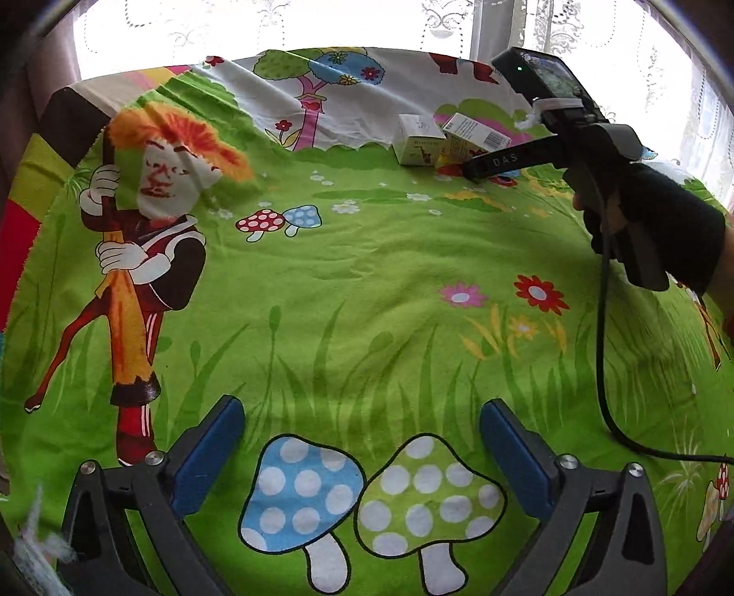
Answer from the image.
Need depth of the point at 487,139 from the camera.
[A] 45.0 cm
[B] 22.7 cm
B
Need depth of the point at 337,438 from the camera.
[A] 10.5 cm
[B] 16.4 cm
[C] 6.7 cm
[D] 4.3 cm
A
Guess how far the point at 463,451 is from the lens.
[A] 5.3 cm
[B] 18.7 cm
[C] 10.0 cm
C
